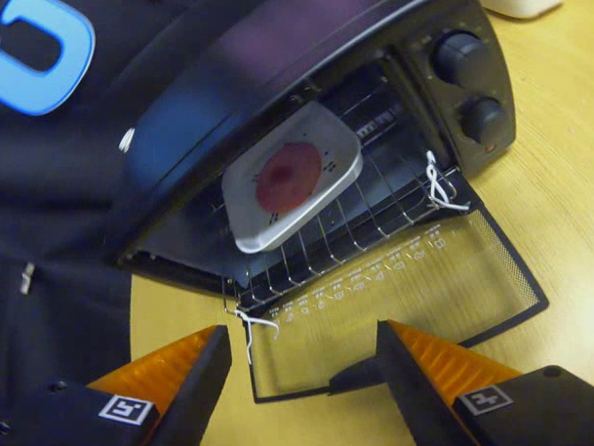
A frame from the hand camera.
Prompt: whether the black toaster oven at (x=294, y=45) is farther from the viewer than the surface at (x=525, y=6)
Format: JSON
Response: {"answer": false}

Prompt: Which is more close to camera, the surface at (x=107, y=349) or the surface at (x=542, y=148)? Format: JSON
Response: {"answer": "surface at (x=542, y=148)"}

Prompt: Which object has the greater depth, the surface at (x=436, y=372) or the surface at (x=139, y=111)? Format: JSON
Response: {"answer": "surface at (x=139, y=111)"}

